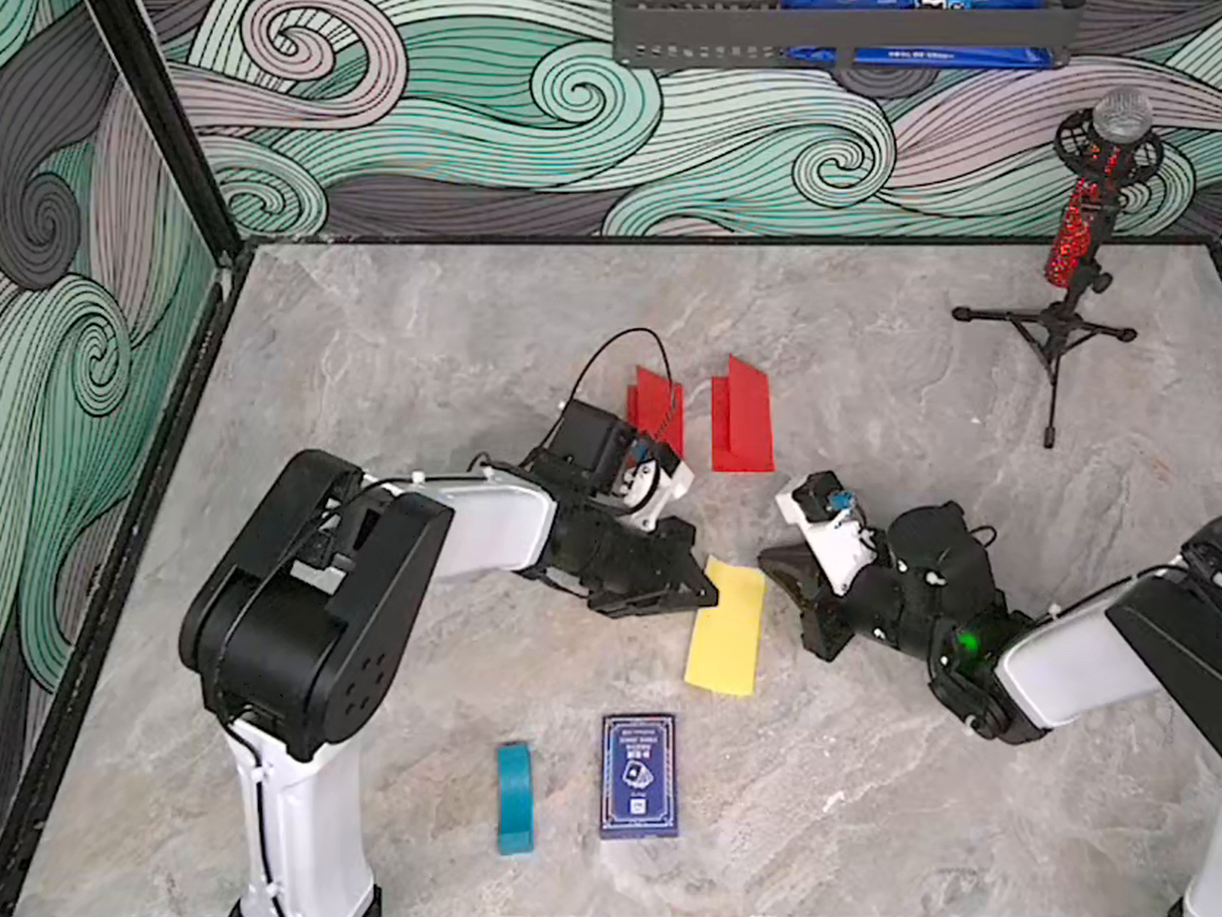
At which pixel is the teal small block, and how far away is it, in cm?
(513, 762), 85.0 cm
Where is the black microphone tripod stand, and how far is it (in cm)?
(1054, 330), 107.7 cm
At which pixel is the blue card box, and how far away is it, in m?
(638, 755), 0.846 m
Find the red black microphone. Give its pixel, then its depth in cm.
(1112, 144), 97.5 cm
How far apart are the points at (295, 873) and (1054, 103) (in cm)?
98.0
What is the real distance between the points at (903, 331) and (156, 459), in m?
0.80
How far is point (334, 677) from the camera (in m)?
0.50
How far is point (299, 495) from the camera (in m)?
0.55
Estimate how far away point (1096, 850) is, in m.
0.82
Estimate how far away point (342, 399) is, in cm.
109.7
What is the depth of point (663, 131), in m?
1.17
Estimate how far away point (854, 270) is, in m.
1.22
